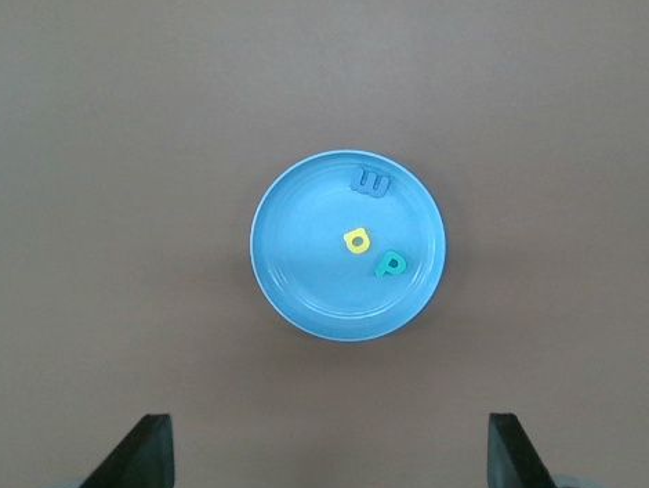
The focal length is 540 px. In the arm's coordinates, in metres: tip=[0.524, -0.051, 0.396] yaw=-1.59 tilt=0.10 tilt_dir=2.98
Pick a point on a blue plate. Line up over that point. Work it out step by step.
Blue plate: at (348, 230)
Going straight down, the gripper lands at: (361, 209)
Gap right in the picture ≈ -0.015 m
Gap up in the picture ≈ -0.021 m
Picture right, in the arm's axes = (cos(yaw), sin(yaw)) = (cos(-1.59), sin(-1.59)) = (-0.019, -1.000)
Picture up, in the arm's axes = (-sin(yaw), cos(yaw)) = (1.000, -0.019)
Move = gap right * picture right + gap up * picture up = -0.015 * (-0.019, -1.000) + (-0.021) * (1.000, -0.019) = (-0.021, 0.015) m
New position = tip + move = (0.524, -0.051) + (-0.021, 0.015) = (0.503, -0.036) m
Length of the move = sqrt((-0.021)^2 + 0.015^2) = 0.026 m
Lined up already (within 0.02 m)? 0.026 >= 0.02, so no
